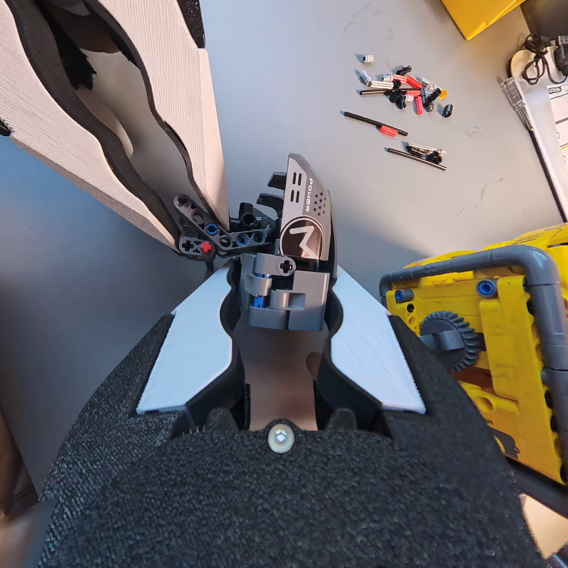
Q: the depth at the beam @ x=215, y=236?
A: 11.0 centimeters
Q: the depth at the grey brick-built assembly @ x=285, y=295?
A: 9.3 centimeters
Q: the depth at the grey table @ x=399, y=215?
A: 21.2 centimeters
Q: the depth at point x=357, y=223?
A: 20.0 centimeters
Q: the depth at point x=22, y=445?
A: 13.0 centimeters
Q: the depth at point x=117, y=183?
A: 8.9 centimeters
